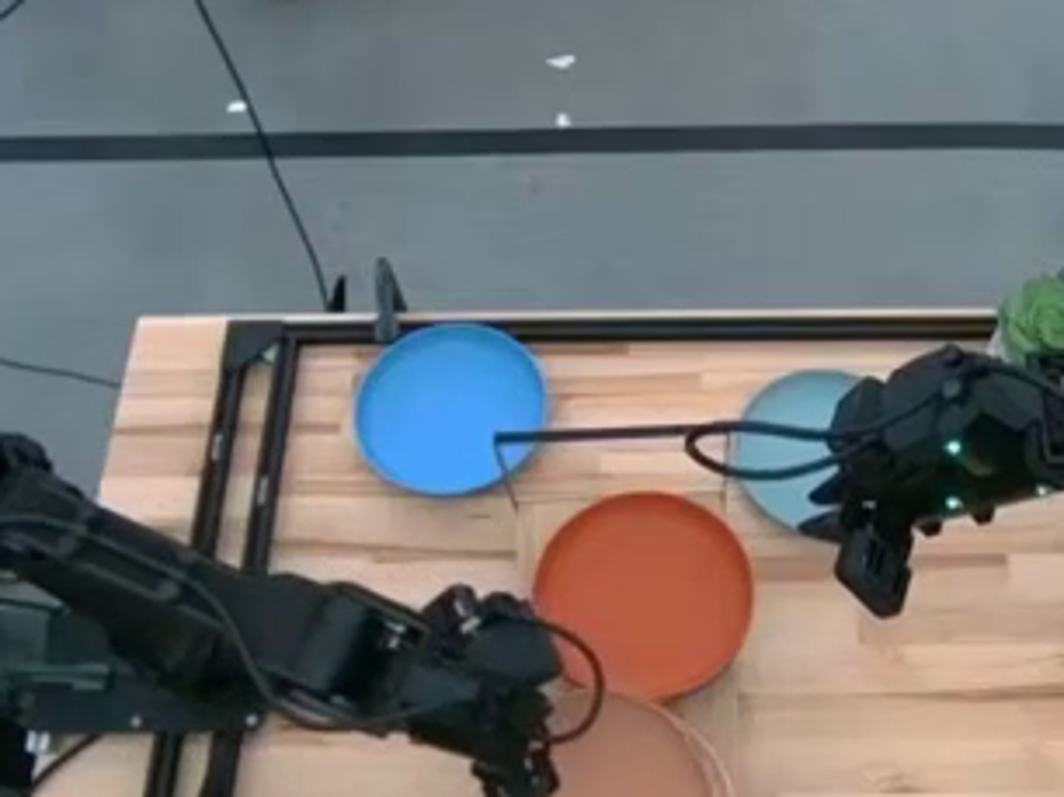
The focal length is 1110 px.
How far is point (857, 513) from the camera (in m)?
0.749
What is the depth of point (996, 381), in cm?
60.4
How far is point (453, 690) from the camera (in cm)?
67.4
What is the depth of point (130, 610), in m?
0.848
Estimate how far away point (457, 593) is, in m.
0.854
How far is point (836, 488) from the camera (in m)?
0.812
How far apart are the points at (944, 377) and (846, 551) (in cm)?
13.4
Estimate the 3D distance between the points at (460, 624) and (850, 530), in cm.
31.4
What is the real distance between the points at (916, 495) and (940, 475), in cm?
2.8
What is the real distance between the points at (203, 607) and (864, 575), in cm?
40.2
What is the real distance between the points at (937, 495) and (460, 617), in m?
0.369
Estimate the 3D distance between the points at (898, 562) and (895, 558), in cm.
0.4
